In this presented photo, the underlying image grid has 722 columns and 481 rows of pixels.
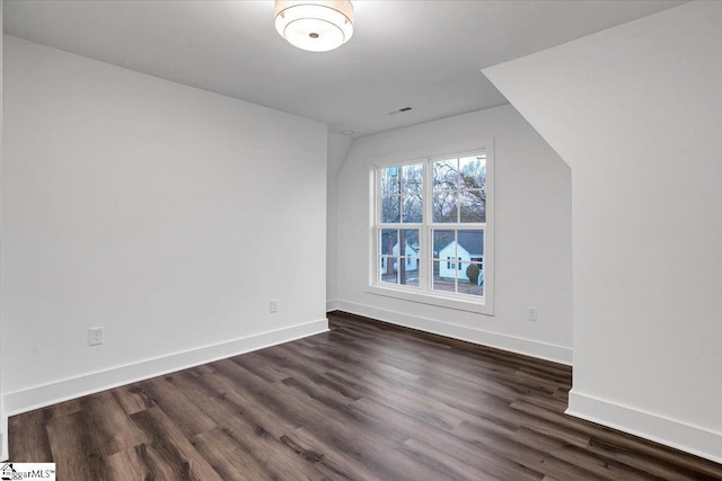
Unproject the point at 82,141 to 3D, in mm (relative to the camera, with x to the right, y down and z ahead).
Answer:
(-2025, -723, 2674)

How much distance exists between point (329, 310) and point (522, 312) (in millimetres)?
2700

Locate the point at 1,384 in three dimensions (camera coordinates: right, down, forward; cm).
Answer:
(-231, 93, 236)

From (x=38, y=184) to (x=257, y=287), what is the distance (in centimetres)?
190

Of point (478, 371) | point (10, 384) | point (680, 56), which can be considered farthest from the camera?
point (478, 371)

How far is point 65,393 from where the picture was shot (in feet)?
8.50

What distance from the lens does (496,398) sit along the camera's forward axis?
8.68 ft

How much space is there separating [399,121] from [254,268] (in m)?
2.34

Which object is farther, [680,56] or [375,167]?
[375,167]

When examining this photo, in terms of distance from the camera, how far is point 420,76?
296cm

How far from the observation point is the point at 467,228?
411 centimetres

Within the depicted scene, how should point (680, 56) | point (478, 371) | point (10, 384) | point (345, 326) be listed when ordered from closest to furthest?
1. point (680, 56)
2. point (10, 384)
3. point (478, 371)
4. point (345, 326)

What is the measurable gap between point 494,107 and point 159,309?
3.67 meters

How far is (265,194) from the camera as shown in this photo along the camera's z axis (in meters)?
3.80

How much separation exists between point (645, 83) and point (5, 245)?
13.5 feet

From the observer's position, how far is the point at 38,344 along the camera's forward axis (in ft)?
8.25

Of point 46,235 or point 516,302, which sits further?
point 516,302

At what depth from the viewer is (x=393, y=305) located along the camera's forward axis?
15.6 feet

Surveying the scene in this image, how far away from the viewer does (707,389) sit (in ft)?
6.51

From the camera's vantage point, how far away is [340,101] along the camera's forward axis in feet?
11.8

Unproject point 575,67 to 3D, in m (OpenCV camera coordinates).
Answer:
(1.40, -1.14, 2.40)

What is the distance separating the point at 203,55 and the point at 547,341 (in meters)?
3.76
